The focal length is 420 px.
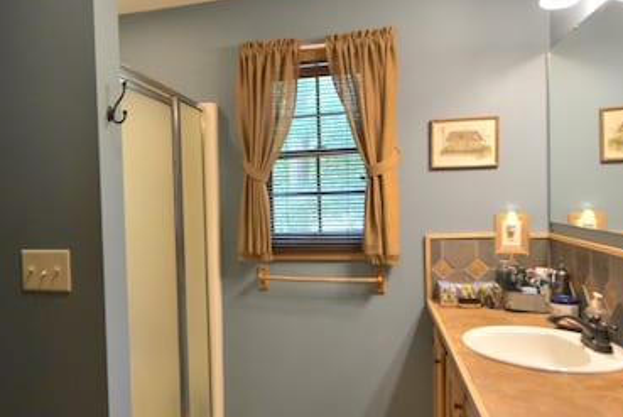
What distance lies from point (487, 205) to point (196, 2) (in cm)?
193

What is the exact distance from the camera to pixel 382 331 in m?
2.34

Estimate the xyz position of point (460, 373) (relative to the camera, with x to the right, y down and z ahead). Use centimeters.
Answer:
(43, 50, 136)

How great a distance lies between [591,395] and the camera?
3.95 feet

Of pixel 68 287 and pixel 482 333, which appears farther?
pixel 482 333

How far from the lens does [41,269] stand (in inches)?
43.9

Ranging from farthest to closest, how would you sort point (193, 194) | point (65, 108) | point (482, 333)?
point (193, 194)
point (482, 333)
point (65, 108)

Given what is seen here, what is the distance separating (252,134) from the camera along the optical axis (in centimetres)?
229

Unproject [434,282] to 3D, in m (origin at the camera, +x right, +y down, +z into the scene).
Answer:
(0.61, 0.38, 2.30)

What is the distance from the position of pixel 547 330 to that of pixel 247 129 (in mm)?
1609

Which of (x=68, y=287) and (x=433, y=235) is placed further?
(x=433, y=235)

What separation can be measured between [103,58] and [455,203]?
1.81 m

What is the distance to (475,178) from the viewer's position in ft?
7.54

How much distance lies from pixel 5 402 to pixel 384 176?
6.05 feet

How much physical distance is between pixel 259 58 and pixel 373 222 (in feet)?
3.51

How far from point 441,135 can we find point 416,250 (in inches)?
23.7

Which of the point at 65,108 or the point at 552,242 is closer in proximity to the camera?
the point at 65,108

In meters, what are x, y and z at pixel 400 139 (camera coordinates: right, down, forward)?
(0.44, -0.36, 2.32)

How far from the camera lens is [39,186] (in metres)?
1.11

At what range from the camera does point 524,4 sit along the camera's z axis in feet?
7.41

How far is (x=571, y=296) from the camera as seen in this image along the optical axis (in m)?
1.99

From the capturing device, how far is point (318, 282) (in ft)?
7.76

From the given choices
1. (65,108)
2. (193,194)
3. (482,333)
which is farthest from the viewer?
(193,194)
